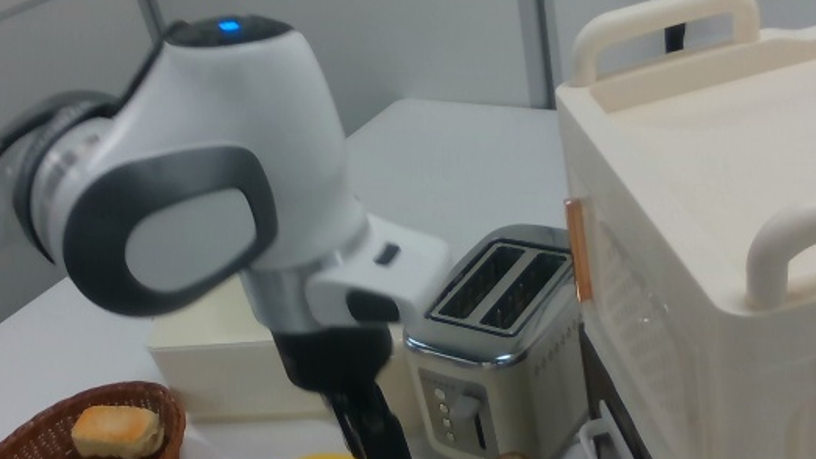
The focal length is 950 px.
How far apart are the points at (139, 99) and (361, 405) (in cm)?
23.8
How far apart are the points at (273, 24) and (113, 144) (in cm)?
10.8
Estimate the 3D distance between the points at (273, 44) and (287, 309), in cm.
15.7
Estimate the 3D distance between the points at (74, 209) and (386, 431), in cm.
23.4
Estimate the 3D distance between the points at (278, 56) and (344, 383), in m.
0.213
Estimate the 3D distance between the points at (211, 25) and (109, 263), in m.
0.146
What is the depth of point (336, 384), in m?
0.599
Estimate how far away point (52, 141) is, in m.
0.531
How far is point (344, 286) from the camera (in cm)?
54.5
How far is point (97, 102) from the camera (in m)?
0.572
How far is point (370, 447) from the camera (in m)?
0.587
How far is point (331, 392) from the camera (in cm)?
60.3
